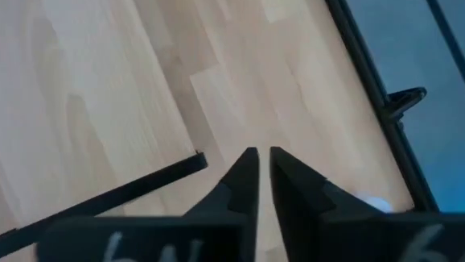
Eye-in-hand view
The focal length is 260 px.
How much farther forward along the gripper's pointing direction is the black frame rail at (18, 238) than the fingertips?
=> 1.5 centimeters
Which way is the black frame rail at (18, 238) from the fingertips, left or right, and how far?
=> left by 13.6 centimeters
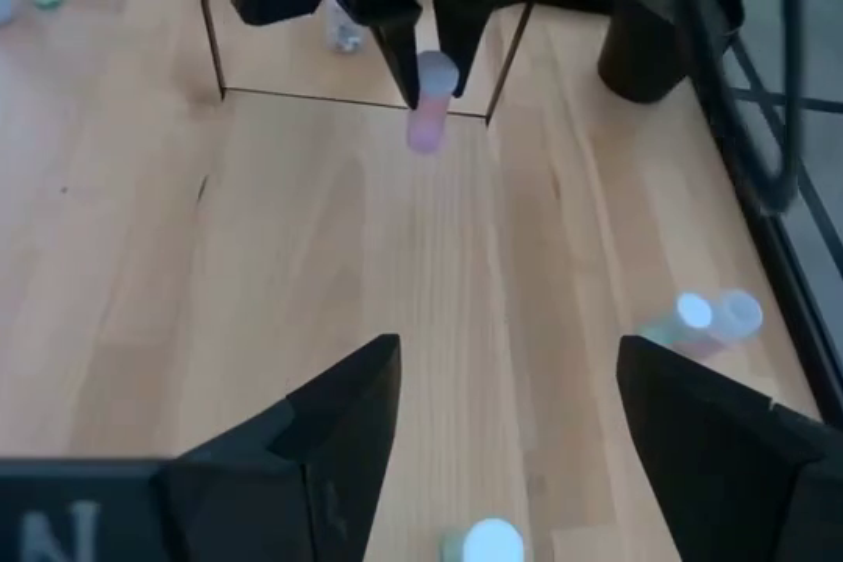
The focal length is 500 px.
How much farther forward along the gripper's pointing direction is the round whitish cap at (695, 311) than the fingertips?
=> 22.0 centimeters
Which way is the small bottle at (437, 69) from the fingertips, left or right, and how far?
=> left by 2.4 centimeters
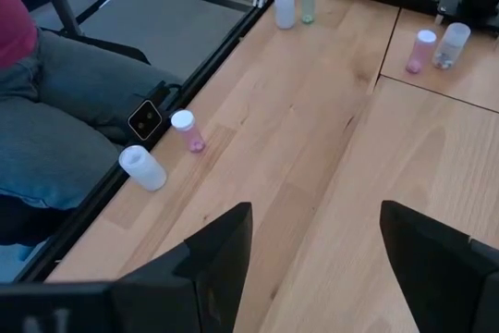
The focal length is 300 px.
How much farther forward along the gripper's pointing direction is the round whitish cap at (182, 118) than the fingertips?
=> 25.8 centimeters
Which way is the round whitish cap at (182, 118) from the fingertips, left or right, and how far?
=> left by 14.7 centimeters
